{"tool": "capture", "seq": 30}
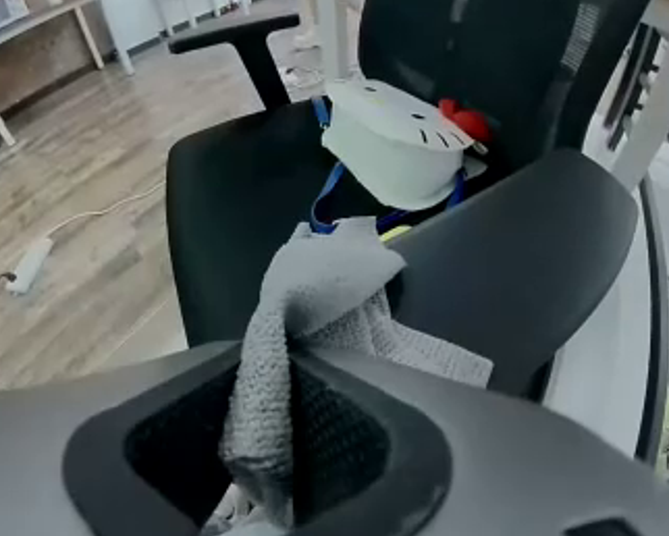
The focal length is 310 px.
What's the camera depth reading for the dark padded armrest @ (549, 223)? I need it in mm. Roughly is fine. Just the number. 153
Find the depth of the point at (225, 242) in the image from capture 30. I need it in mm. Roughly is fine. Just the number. 388
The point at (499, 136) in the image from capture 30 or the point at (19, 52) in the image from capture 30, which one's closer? point at (499, 136) in the image from capture 30
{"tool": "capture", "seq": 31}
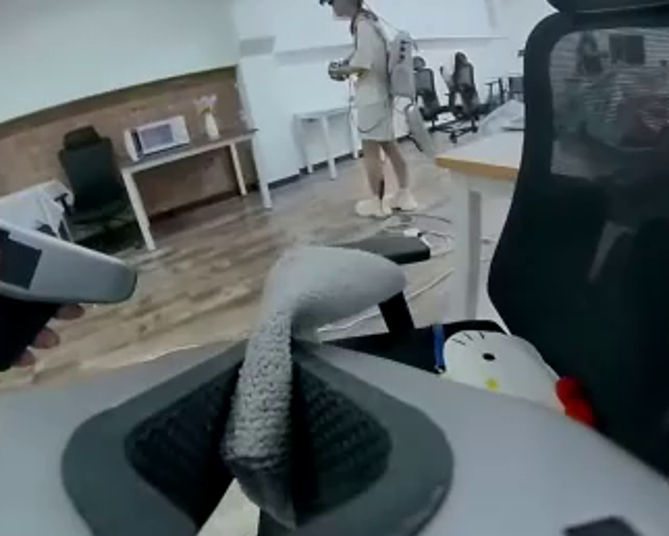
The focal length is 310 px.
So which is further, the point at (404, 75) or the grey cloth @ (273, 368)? point at (404, 75)
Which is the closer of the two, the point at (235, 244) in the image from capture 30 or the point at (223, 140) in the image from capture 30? point at (235, 244) in the image from capture 30
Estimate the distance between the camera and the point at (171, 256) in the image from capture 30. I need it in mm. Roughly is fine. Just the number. 407
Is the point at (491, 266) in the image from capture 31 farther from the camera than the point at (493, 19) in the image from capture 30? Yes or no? Yes
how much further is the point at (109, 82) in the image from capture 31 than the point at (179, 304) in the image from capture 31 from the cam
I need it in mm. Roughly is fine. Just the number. 351
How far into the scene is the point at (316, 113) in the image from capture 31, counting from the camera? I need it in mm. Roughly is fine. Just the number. 3037
